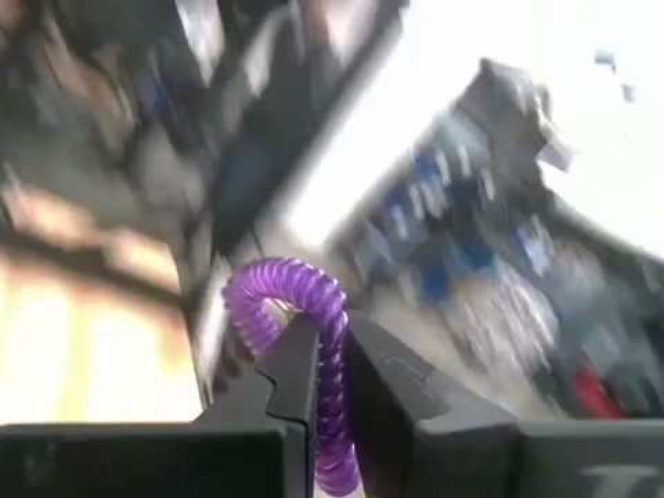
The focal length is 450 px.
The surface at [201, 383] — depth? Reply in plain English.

618mm.

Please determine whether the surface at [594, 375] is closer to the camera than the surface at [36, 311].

no

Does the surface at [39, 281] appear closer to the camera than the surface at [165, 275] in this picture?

yes

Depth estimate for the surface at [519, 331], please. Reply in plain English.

3128mm from the camera.

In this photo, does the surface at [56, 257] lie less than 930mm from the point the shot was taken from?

yes

